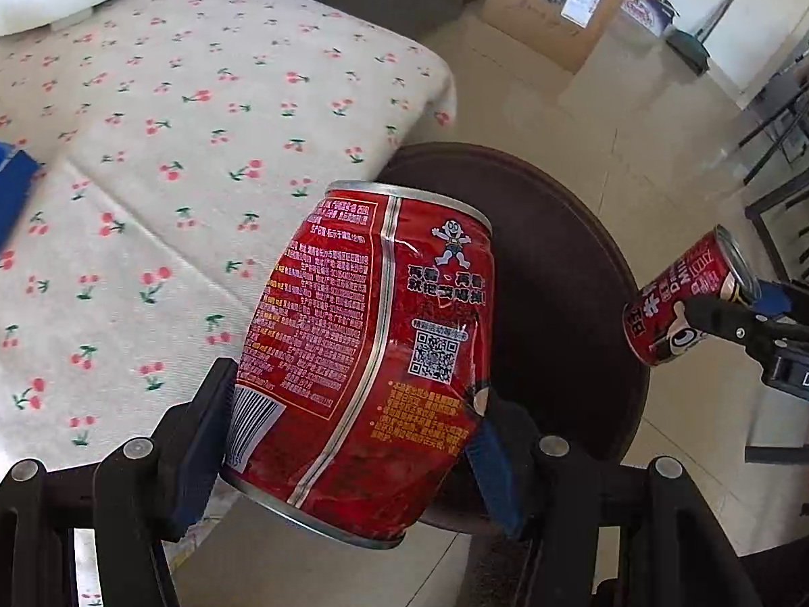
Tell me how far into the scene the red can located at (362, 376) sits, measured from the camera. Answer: 8.9 centimetres
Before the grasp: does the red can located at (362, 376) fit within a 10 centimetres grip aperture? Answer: yep
